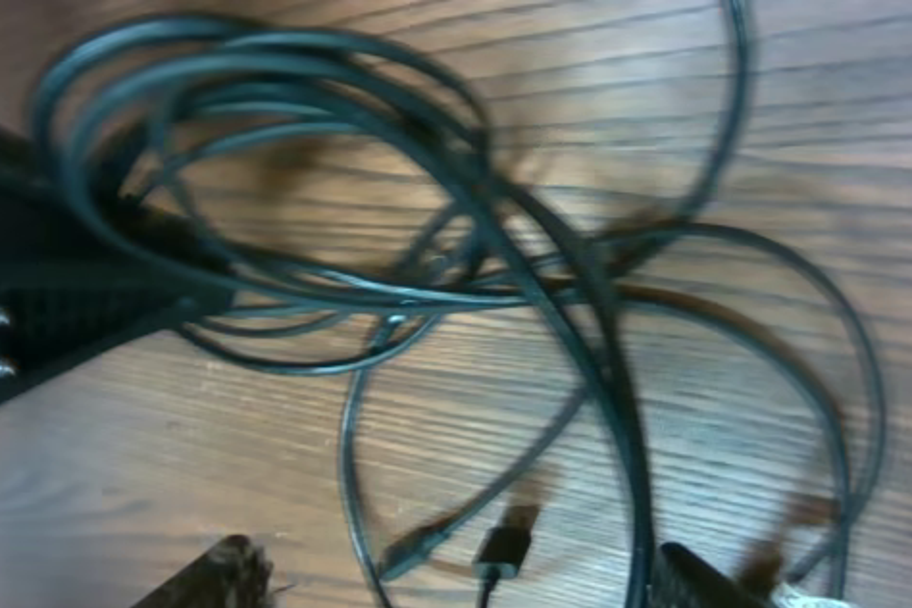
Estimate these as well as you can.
> How far is the silvery plug seen at (812, 607) from the end of the gripper fingers?
(A) 21.4 centimeters
(B) 10.4 centimeters
(C) 30.7 centimeters
(D) 14.9 centimeters
(D) 14.9 centimeters
> Q: lateral offset of the black plug seen at (510, 543) from the end effector's fingertips. (in centimetres)
1.6 centimeters to the right
> Forward distance along the tool axis, fingertips to the black plug seen at (510, 543)?
(A) 1.2 centimeters
(B) 2.4 centimeters
(C) 5.0 centimeters
(D) 10.2 centimeters
(D) 10.2 centimeters
